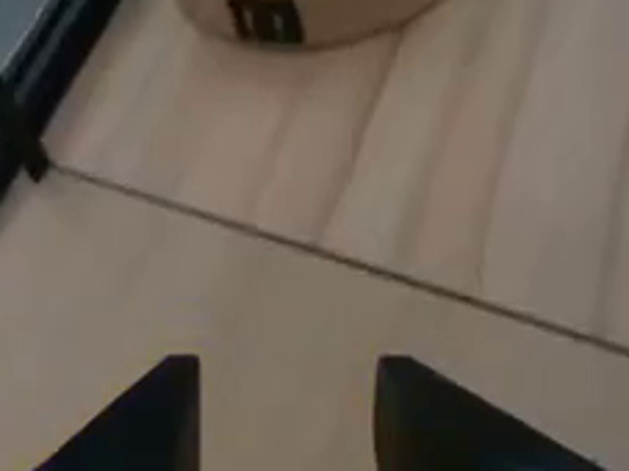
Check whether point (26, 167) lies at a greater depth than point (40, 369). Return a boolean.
True
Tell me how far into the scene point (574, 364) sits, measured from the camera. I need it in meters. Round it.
0.27 metres
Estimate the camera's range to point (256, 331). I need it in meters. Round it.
0.29 metres
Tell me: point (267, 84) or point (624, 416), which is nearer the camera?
Point (624, 416)
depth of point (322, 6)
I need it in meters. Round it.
0.33 metres
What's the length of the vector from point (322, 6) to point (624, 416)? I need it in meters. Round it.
0.18 metres
